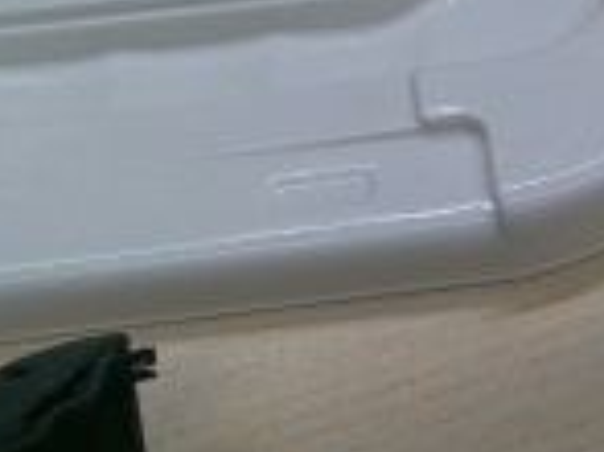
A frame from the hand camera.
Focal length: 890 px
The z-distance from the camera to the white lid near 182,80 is 12.8 centimeters.
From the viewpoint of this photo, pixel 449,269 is 10.7 centimeters away.
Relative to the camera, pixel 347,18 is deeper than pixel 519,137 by 2.0 centimeters.
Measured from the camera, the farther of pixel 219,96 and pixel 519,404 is pixel 219,96.
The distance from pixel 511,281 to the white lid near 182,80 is 5.2 centimeters.
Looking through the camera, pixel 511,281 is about 10.8 centimeters away.
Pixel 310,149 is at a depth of 11.2 centimeters.
